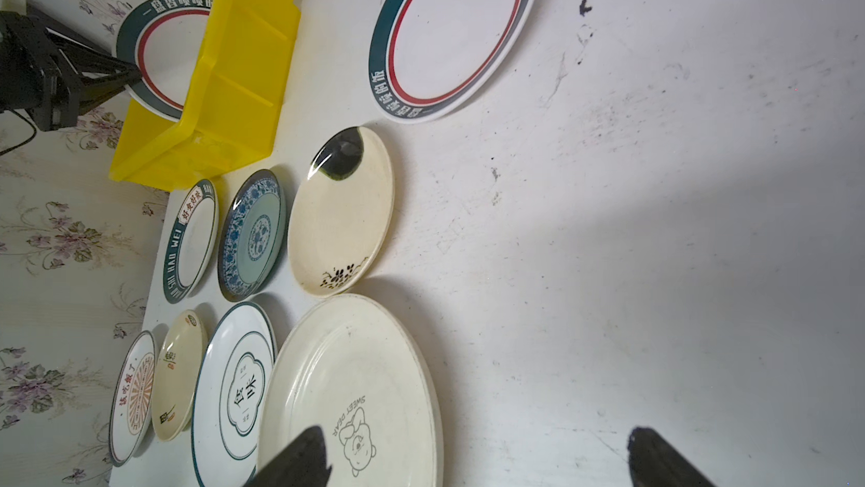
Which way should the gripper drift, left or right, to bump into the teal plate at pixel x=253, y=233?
left
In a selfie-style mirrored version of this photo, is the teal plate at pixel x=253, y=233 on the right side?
yes
